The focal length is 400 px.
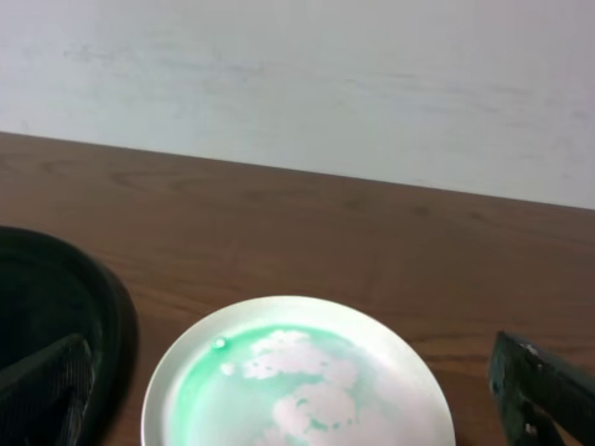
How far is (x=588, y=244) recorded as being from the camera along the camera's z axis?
19.82 inches

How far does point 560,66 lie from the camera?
19.78 inches

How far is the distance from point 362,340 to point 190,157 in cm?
43.6

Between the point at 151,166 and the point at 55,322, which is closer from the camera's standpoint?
the point at 55,322

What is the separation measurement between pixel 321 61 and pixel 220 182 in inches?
8.41

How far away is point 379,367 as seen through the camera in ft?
0.958

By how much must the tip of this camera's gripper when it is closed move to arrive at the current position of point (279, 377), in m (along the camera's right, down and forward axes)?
(-0.009, 0.073, 0.185)

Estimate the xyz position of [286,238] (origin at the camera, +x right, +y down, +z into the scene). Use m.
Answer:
(-0.012, 0.017, 0.456)

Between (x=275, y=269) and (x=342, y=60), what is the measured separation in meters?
0.302

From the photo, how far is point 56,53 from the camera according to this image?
1.891 ft

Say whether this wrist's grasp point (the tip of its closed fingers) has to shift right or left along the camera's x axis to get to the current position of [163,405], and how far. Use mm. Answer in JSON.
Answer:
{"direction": "left", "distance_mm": 81}

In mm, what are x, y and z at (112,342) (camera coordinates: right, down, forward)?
(-139, 89, 295)

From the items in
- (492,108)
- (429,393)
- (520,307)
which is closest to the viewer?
(429,393)

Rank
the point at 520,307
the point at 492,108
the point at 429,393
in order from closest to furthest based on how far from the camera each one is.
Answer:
the point at 429,393
the point at 520,307
the point at 492,108

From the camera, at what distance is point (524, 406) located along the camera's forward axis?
84 mm

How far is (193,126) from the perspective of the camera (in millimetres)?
605

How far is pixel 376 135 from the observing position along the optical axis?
576 millimetres

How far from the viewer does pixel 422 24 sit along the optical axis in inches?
19.60

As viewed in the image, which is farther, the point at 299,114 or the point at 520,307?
the point at 299,114

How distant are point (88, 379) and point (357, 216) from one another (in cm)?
44.1

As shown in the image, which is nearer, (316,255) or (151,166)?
(316,255)

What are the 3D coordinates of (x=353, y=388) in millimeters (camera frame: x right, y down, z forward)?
(38, 113, 277)

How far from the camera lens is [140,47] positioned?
1.823 ft

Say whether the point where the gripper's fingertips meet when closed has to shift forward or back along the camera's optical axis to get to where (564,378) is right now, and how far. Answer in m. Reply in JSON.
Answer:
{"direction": "back", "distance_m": 0.022}

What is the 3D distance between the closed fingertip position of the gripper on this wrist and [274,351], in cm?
21.2

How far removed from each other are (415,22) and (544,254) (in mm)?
318

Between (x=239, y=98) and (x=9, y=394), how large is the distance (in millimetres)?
549
